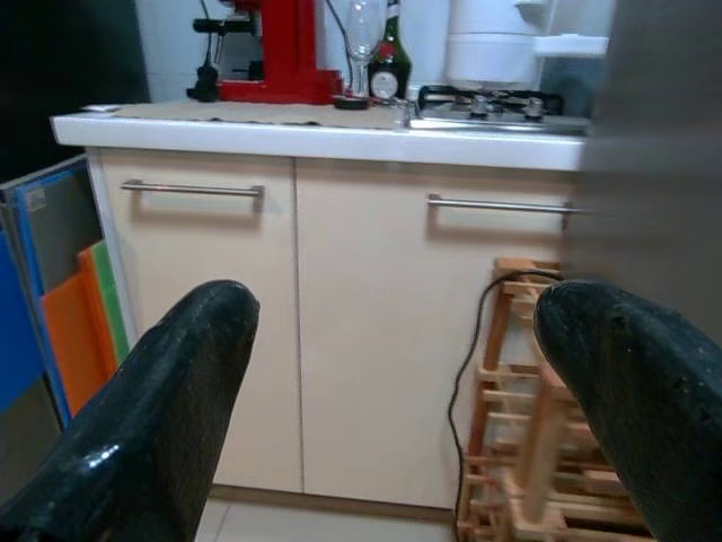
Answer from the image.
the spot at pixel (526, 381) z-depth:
69 cm.
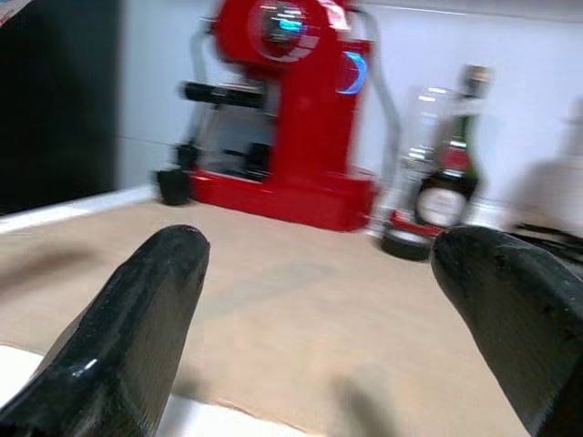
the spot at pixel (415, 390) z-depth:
19 cm.
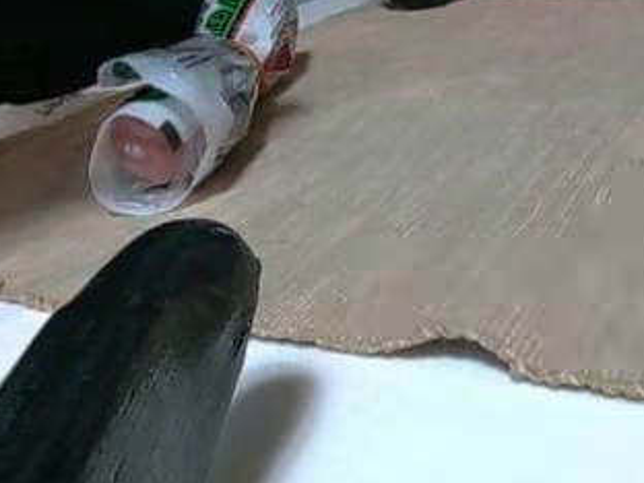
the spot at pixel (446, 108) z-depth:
25 cm.
